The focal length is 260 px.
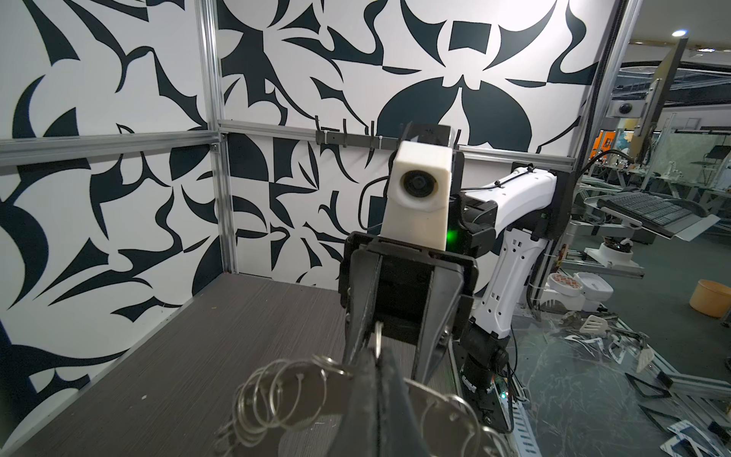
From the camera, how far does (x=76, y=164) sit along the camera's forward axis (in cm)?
45.4

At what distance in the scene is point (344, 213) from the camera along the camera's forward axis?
81.7cm

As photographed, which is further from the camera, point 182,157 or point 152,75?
point 182,157

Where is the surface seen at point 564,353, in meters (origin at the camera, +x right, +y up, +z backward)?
(0.494, -0.331, -0.666)

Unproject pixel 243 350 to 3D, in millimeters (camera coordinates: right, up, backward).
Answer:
(-302, -284, -586)

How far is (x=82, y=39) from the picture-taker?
43.8cm

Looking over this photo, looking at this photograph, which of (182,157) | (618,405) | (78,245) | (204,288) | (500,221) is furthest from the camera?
(204,288)

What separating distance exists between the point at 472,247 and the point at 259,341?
1.868ft

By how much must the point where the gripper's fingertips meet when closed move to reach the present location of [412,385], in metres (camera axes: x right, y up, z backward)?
(0.016, -0.012, -0.009)

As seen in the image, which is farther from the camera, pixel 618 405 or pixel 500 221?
pixel 618 405

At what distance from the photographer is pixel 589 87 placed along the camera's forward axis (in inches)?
25.78

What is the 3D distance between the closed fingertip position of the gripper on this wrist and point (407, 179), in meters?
0.089

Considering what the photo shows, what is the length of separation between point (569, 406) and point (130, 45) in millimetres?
1137

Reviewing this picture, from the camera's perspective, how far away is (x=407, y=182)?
0.145 meters

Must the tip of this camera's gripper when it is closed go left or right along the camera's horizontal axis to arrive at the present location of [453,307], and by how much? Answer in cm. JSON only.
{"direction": "right", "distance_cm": 4.7}

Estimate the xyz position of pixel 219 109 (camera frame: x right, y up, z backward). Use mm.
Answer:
(-453, 298, -742)

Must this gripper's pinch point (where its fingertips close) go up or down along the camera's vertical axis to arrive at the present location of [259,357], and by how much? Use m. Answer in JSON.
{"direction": "down", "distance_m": 0.241}

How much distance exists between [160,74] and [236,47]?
20.7 centimetres

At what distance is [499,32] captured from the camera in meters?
0.635

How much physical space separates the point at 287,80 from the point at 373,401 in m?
0.800

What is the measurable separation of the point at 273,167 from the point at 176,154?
0.781 ft

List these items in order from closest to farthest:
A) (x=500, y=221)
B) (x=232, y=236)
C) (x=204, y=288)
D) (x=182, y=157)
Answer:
(x=500, y=221) < (x=182, y=157) < (x=204, y=288) < (x=232, y=236)

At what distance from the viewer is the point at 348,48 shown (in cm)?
67.4

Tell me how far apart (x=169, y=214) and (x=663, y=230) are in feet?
3.798

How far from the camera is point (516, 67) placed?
2.151ft

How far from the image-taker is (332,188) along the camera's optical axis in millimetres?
796

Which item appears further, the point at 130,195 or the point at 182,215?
the point at 182,215
